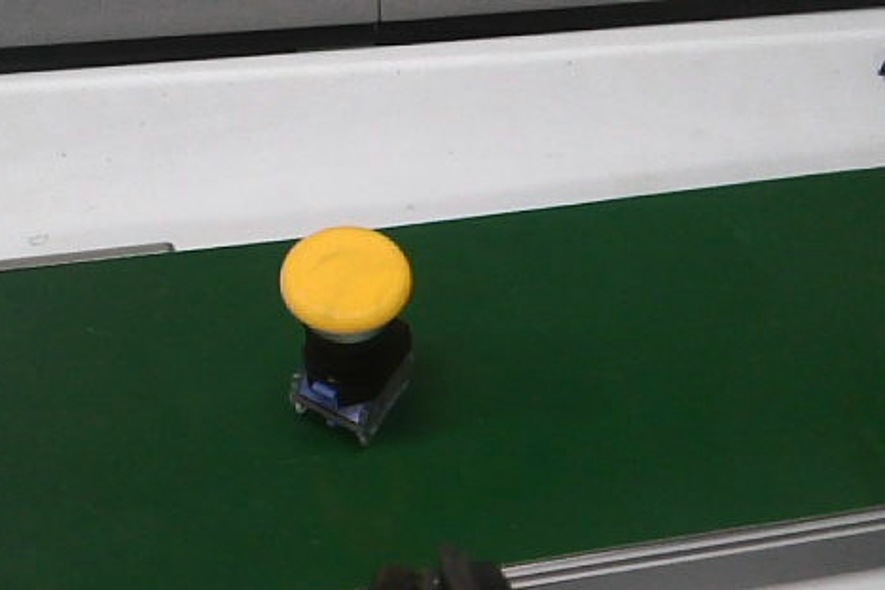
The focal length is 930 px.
Q: Edge to edge, how wide is the yellow button?
A: Around 4 centimeters
Q: Say the depth of the yellow button.
A: Around 26 centimeters
